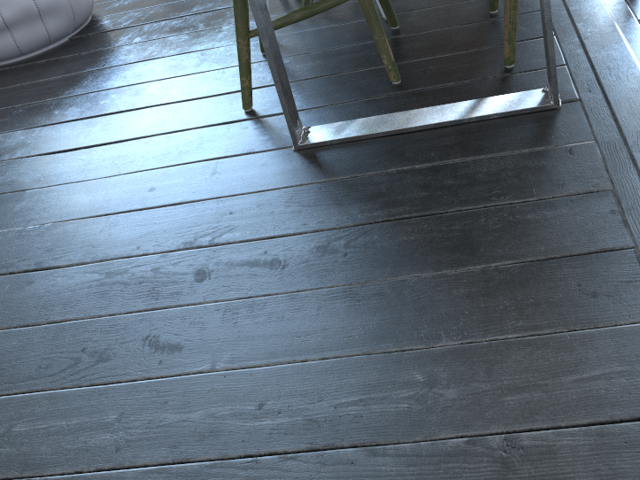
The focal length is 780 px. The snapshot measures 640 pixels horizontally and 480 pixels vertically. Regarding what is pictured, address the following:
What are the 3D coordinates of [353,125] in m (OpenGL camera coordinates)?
(0.08, 0.27, -1.83)

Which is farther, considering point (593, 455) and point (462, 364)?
point (462, 364)

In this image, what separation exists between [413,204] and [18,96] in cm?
158

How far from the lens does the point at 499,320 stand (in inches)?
48.9

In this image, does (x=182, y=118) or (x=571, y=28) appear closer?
(x=571, y=28)

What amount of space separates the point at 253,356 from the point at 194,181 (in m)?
0.63

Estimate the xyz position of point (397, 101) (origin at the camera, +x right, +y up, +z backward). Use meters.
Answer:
(0.19, 0.34, -1.89)

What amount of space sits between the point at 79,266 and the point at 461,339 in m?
0.85

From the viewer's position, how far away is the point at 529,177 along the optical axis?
4.98 feet

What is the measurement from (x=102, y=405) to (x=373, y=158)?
29.9 inches

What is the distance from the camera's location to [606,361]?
113 centimetres

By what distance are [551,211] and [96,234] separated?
3.20 feet

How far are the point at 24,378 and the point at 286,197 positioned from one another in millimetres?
614

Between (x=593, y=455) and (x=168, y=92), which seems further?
(x=168, y=92)

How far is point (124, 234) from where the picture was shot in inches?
67.7

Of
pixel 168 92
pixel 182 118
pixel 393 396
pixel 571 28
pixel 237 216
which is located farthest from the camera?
pixel 168 92

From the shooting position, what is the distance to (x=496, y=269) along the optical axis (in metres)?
1.34

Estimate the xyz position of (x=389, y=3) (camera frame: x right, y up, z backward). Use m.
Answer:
(0.20, 0.68, -2.19)

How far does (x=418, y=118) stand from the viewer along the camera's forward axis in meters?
1.78

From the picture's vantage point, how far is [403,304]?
133 centimetres

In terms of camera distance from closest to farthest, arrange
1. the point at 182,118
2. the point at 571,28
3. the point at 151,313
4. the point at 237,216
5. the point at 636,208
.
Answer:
the point at 636,208
the point at 151,313
the point at 237,216
the point at 571,28
the point at 182,118

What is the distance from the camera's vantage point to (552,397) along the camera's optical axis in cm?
110

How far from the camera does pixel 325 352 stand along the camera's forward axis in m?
1.29
